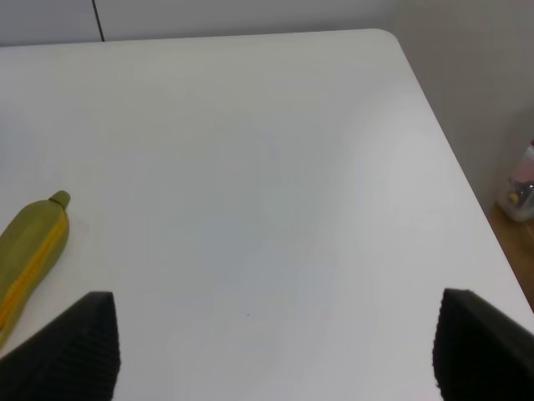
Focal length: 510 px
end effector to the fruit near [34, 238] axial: 29.5 centimetres.
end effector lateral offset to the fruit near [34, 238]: Left: 19.2 centimetres.
